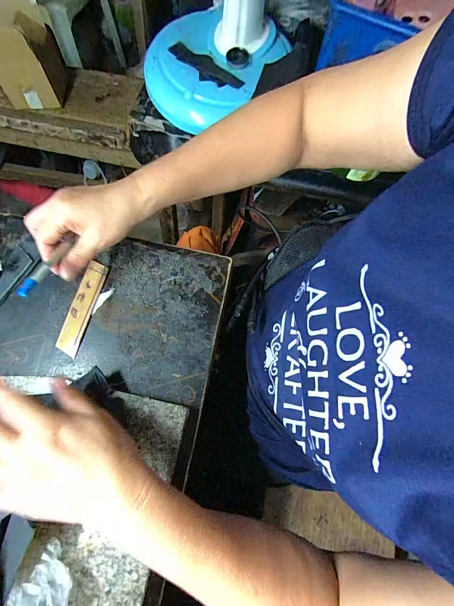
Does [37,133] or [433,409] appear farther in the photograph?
[37,133]

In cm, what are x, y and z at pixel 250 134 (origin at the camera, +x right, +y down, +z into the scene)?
(2.1, -17.0, 31.3)

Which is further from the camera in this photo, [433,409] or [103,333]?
[103,333]

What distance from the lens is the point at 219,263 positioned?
353 mm

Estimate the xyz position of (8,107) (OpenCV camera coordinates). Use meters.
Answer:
(-0.635, -0.550, 0.808)

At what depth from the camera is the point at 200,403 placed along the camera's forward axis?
288 mm

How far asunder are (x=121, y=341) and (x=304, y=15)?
72.2cm

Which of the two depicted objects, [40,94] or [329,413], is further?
[40,94]

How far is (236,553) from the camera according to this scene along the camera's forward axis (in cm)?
19.0

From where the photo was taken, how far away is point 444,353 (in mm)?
167

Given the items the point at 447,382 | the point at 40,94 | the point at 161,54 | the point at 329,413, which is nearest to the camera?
the point at 447,382

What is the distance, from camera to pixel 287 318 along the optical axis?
0.320 metres

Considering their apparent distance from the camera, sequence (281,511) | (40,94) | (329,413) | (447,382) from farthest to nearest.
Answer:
(40,94)
(281,511)
(329,413)
(447,382)

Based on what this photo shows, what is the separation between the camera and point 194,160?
0.305 meters

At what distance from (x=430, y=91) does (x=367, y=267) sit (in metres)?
0.117

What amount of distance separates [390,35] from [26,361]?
65.1cm

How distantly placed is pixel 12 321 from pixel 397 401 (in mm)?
389

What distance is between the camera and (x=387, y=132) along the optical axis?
26.0 centimetres

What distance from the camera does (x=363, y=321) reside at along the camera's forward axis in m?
0.220

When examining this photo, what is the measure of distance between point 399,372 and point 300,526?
17.82 inches

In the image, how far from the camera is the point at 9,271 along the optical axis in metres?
0.324

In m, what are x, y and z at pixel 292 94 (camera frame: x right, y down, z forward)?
(0.064, -0.208, 0.317)

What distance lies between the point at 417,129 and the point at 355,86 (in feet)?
0.289
